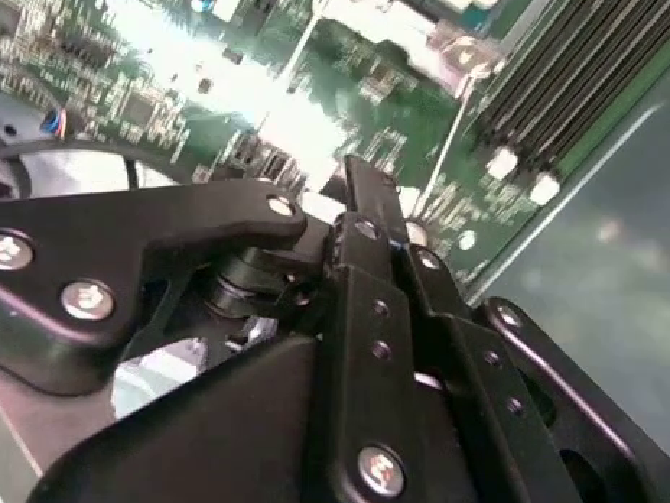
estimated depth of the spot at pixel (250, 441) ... 6.7 centimeters.
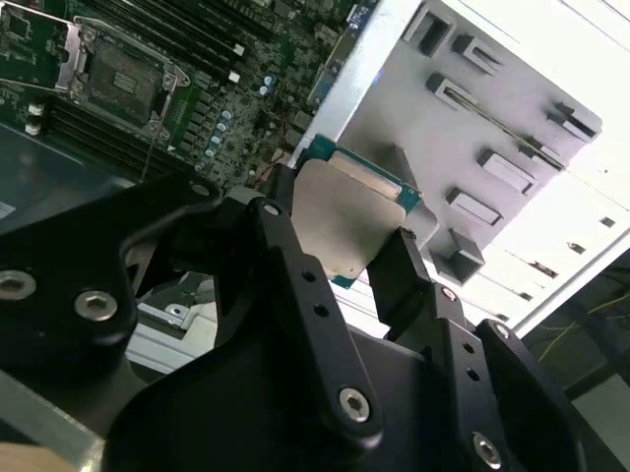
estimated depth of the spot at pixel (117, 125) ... 36.3 centimeters.
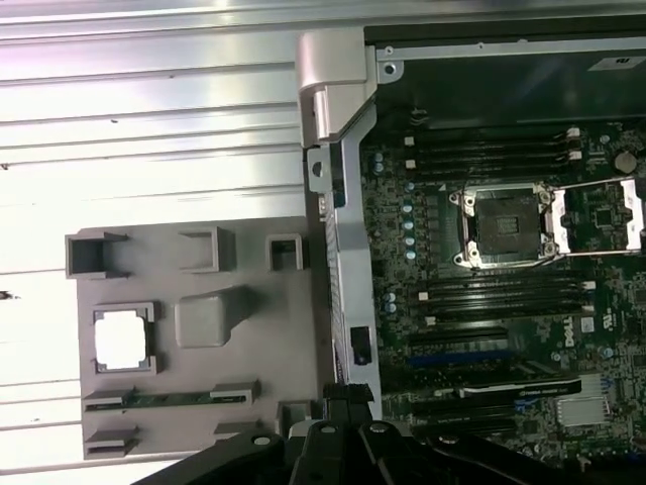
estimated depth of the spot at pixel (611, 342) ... 36.1 centimeters.
